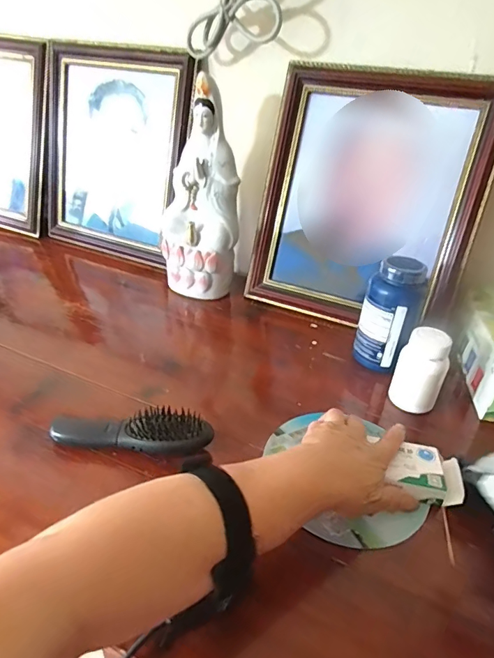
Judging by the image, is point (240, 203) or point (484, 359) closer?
point (484, 359)

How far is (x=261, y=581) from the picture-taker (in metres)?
0.363

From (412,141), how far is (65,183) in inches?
27.94

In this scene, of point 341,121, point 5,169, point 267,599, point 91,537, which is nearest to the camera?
point 91,537

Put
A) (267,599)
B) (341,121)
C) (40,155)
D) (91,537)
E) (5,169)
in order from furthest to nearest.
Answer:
(5,169), (40,155), (341,121), (267,599), (91,537)

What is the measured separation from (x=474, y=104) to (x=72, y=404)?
2.130ft

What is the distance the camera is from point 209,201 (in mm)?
683

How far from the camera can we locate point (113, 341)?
1045 millimetres

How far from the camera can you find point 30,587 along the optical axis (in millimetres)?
205

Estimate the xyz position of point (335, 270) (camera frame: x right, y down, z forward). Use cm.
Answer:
(14.4, -9.5, 69.8)

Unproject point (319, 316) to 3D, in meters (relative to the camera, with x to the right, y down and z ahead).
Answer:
(0.122, -0.021, 0.731)

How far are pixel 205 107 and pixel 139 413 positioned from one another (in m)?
0.462

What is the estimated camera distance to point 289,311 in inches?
29.53

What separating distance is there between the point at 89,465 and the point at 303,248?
46.2 cm

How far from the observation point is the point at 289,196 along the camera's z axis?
2.323ft

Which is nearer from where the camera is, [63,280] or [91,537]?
[91,537]

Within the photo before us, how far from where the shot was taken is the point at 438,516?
41.4 centimetres

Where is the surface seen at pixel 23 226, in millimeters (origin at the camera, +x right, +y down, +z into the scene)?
(-487, -224, 938)

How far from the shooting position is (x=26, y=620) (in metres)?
0.197

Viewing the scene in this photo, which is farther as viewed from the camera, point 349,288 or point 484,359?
point 349,288

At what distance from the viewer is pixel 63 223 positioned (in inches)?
37.28

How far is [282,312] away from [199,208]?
22.2 centimetres

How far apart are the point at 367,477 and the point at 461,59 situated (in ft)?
1.912
